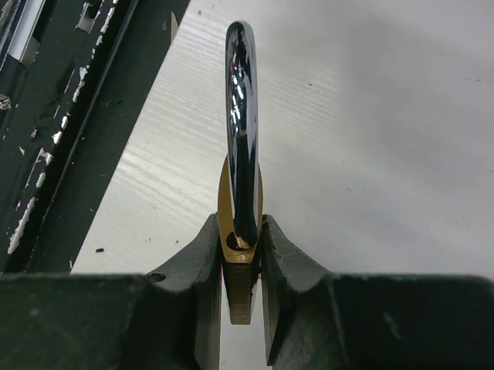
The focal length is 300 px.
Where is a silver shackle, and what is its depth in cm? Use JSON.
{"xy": [241, 71], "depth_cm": 7.7}
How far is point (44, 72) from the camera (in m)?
0.211
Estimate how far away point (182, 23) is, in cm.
20.2
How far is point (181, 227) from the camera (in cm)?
21.3
